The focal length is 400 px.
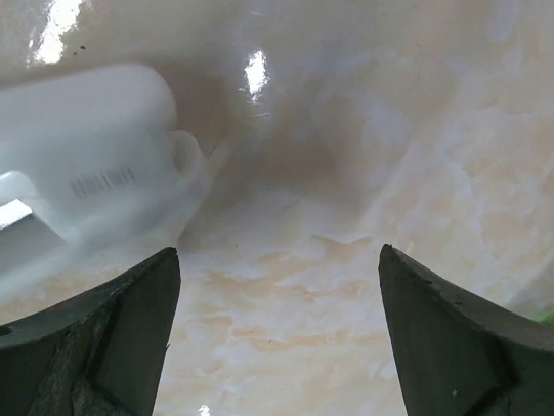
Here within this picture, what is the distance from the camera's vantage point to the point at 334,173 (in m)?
0.153

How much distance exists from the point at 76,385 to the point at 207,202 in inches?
3.21

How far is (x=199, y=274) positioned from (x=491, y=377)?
0.384ft

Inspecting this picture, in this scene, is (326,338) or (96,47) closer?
(96,47)

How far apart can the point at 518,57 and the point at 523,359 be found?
0.127m

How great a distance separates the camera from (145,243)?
151 millimetres

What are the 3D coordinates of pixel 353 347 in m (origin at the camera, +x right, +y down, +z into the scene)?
(0.040, 0.073, 0.210)

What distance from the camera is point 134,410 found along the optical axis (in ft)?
0.340

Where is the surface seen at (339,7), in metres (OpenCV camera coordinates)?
(0.019, -0.062, 0.122)

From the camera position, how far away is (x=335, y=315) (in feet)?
0.636

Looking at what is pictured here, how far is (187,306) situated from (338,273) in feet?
0.219

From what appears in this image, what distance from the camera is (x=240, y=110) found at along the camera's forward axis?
133 millimetres

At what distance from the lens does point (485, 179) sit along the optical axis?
171 millimetres

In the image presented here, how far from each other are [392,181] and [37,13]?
13.0 cm

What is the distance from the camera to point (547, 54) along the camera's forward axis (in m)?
0.146

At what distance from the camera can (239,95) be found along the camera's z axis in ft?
0.426

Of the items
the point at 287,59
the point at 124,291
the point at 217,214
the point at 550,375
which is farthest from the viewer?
the point at 217,214

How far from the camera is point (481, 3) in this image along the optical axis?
13.1cm

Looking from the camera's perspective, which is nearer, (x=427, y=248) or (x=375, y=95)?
(x=375, y=95)

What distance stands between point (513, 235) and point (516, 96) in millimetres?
73

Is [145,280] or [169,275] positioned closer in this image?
[145,280]

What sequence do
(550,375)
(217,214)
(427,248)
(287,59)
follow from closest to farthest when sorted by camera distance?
(550,375) → (287,59) → (217,214) → (427,248)

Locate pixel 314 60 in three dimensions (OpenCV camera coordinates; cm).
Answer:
(1.2, -4.8, 12.9)
